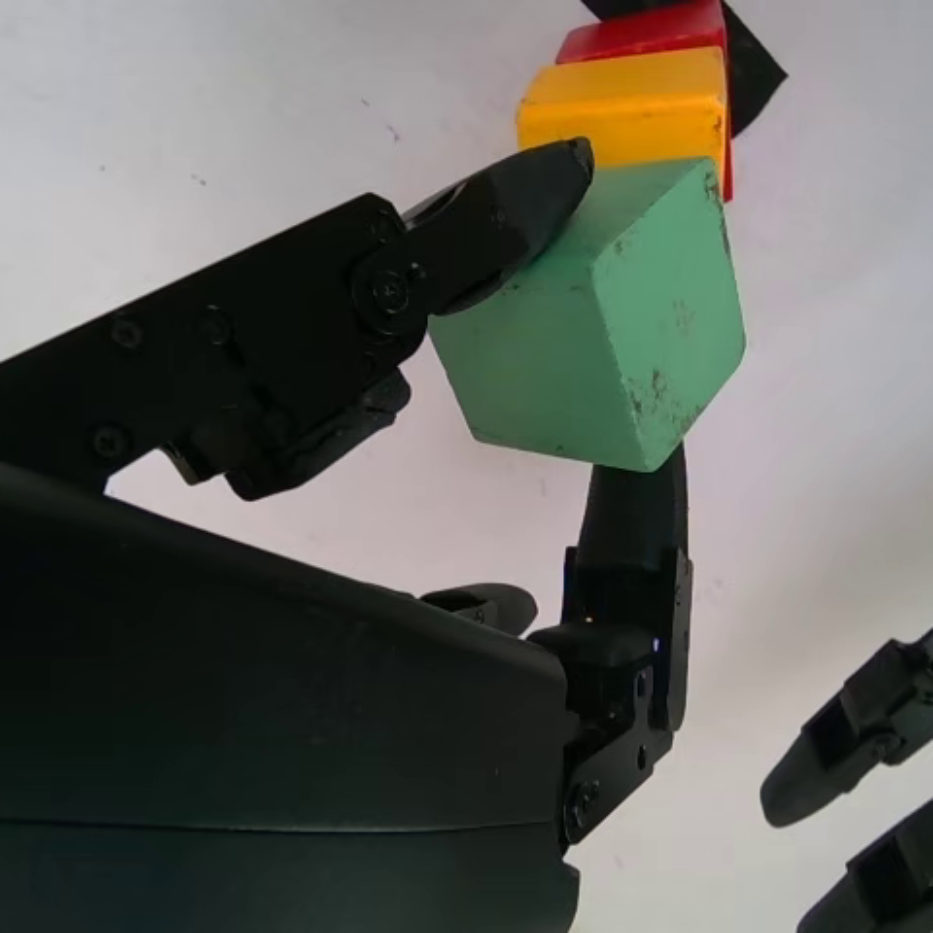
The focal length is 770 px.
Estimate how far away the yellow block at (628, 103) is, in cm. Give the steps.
Real size ≈ 4.7 cm
Edges: (528, 92), (725, 114)
Size in the image = √((725 - 528)² + (114 - 92)²) = 198 px
Depth = focal length · real size / size in the image = 770 · 4.7 / 198 = 18.3 cm
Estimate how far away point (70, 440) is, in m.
0.070
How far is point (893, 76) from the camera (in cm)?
24.2
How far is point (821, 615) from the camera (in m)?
0.398
